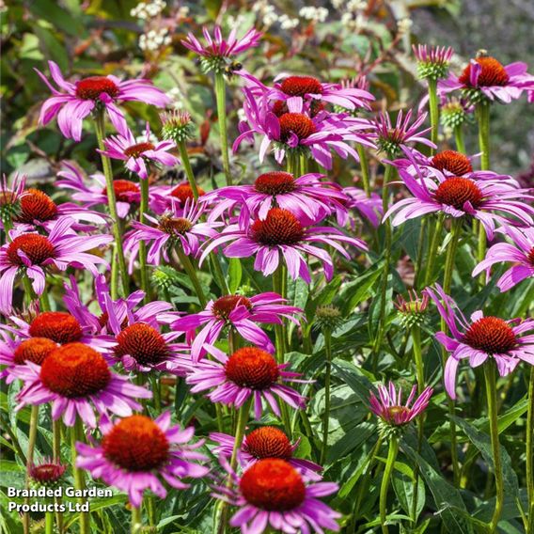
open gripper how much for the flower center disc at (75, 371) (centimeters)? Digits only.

3.6

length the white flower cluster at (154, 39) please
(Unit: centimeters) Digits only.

3.4

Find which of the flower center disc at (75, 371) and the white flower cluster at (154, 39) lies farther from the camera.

white flower cluster

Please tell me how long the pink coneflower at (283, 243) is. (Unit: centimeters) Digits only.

9.5

